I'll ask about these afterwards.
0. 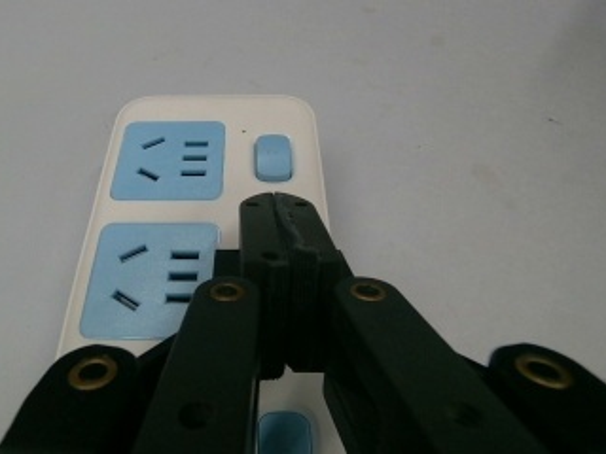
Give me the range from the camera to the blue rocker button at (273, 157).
Approximately 12.8 centimetres.
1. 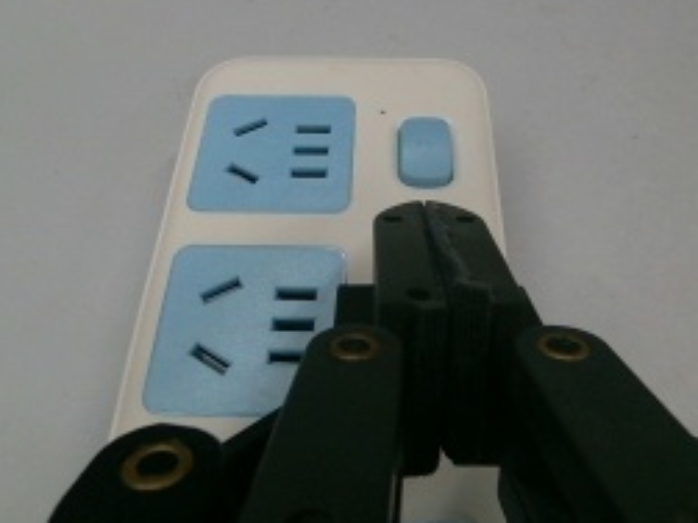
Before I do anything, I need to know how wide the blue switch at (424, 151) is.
1.1 centimetres wide.
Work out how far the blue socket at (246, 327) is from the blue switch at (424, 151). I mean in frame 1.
Just about 5.2 centimetres.
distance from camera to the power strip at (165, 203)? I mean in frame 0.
About 12.2 centimetres from the camera.
